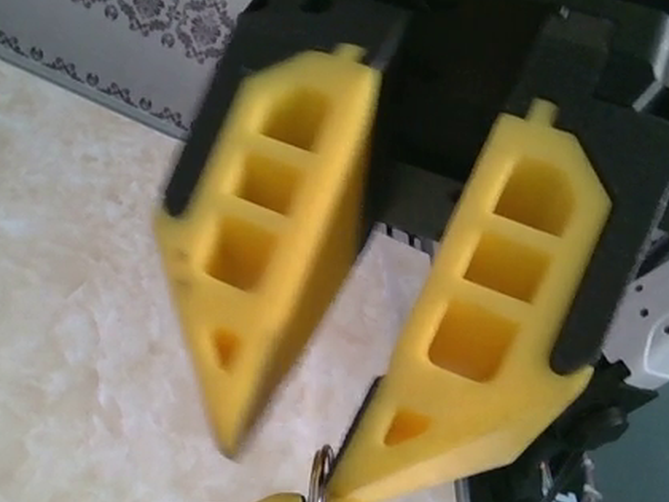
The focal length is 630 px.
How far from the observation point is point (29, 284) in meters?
0.420

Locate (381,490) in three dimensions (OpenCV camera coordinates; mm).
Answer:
(7, 35, 89)

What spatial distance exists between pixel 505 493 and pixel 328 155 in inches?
17.79

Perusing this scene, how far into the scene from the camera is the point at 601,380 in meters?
0.432

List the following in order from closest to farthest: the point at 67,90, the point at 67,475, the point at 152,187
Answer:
1. the point at 67,475
2. the point at 152,187
3. the point at 67,90

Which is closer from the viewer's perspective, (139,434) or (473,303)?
(473,303)

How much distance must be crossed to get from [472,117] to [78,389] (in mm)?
337

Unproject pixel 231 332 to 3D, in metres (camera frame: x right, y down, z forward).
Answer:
(-0.016, 0.013, 0.096)

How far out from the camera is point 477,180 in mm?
97

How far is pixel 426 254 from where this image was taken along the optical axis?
693 millimetres

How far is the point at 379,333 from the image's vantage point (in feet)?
1.848

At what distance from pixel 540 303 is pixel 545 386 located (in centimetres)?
1.2

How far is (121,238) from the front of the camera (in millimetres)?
491

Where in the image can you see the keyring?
(320,477)

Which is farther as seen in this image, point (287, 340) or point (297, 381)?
point (297, 381)

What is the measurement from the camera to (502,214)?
0.104 metres

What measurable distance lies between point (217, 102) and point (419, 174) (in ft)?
0.180

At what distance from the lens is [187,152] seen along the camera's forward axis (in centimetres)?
10.5
